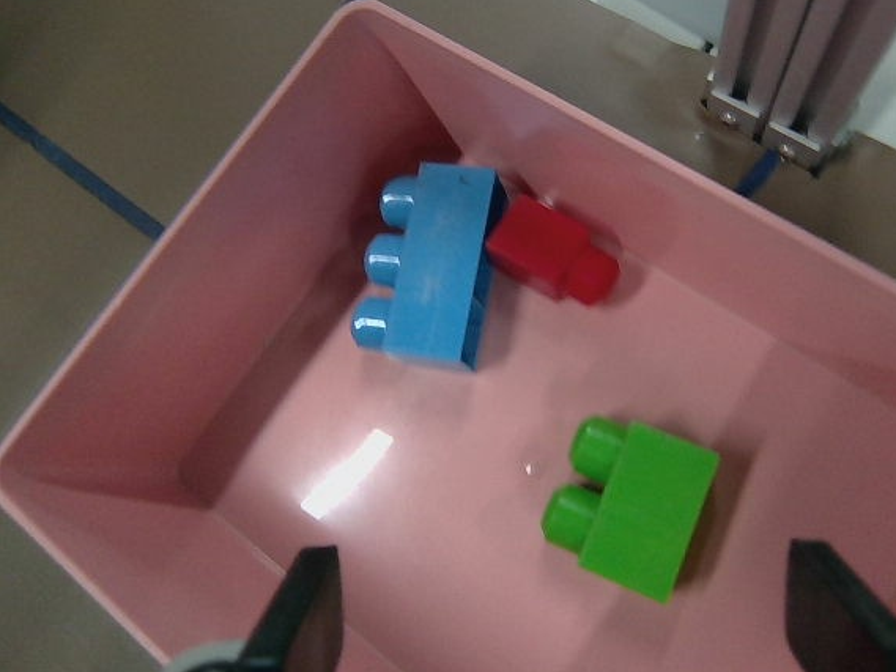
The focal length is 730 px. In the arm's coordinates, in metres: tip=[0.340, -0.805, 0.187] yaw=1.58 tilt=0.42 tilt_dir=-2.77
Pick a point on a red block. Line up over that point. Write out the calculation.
Red block: at (539, 243)
Where the gripper would land: (593, 543)
Error right in the picture ≈ -0.019 m
Error up in the picture ≈ 0.131 m
Picture right, in the arm's axes = (cos(yaw), sin(yaw)) = (cos(1.58), sin(1.58)) = (-0.009, 1.000)
Picture up, in the arm's axes = (-sin(yaw), cos(yaw)) = (-1.000, -0.009)
Move = error right × picture right + error up × picture up = -0.019 × (-0.009, 1.000) + 0.131 × (-1.000, -0.009) = (-0.131, -0.020) m
Goal = tip + move = (0.340, -0.805) + (-0.131, -0.020) = (0.209, -0.825) m
Length of the move = √((-0.131)² + (-0.020)²) = 0.133 m
Lined up before the move (within 0.02 m)? 0.133 ≥ 0.02, so no
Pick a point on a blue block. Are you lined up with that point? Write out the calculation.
Blue block: at (448, 206)
Where the gripper would land: (593, 543)
Error right in the picture ≈ -0.061 m
Error up in the picture ≈ 0.151 m
Picture right, in the arm's axes = (cos(yaw), sin(yaw)) = (cos(1.58), sin(1.58)) = (-0.009, 1.000)
Picture up, in the arm's axes = (-sin(yaw), cos(yaw)) = (-1.000, -0.009)
Move = error right × picture right + error up × picture up = -0.061 × (-0.009, 1.000) + 0.151 × (-1.000, -0.009) = (-0.150, -0.062) m
Goal = tip + move = (0.340, -0.805) + (-0.150, -0.062) = (0.190, -0.867) m
Length of the move = √((-0.150)² + (-0.062)²) = 0.162 m
Lined up (within 0.02 m)? 0.162 ≥ 0.02, so no
